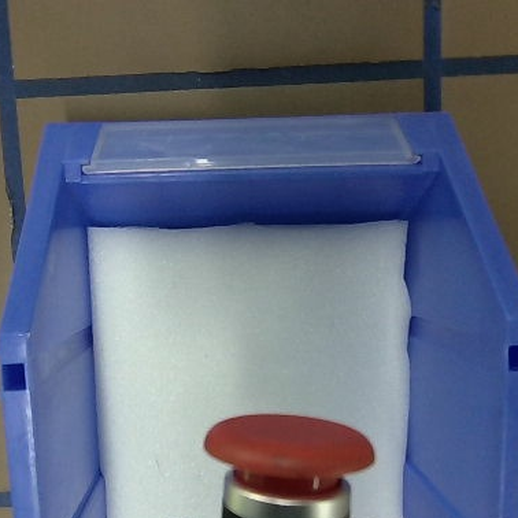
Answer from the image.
Query: From the camera, how far is the red button?
Result: About 13.1 cm from the camera.
Query: What's the biggest dimension of the red button?
Result: It's 3.6 cm long.
